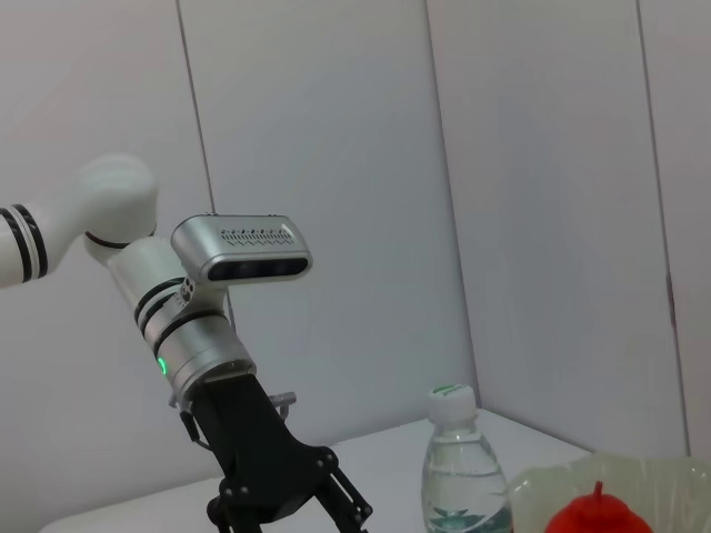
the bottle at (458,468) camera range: 0.447 metres
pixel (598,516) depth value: 0.490 metres
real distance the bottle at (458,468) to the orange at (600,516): 0.125 metres
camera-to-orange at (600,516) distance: 0.489 metres
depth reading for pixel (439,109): 0.976 metres
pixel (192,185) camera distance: 0.855 metres
